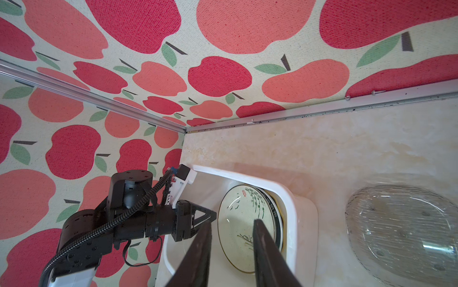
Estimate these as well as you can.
depth to the plate at pixel column 245, row 205: 42 centimeters.
left or right the plate at pixel column 245, row 205: Right.
